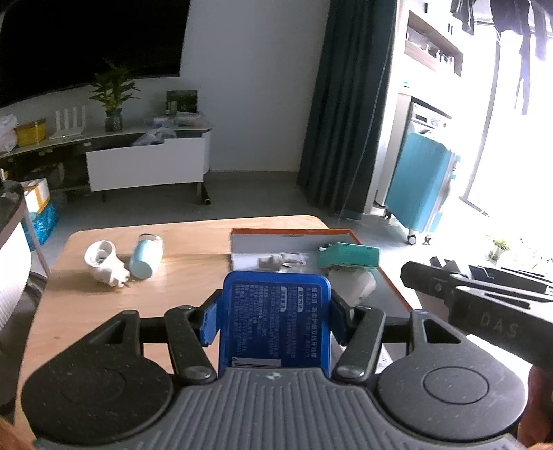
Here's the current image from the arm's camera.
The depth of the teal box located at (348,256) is 346 mm.
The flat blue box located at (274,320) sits 118 mm from the camera.
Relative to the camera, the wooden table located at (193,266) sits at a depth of 399 mm.
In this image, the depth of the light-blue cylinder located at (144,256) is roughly 340 mm.
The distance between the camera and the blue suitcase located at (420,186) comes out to 1247 mm.
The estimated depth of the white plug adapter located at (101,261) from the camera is 319 mm.
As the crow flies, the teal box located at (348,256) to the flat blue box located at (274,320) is 249 mm.
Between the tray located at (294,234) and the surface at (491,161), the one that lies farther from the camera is the surface at (491,161).
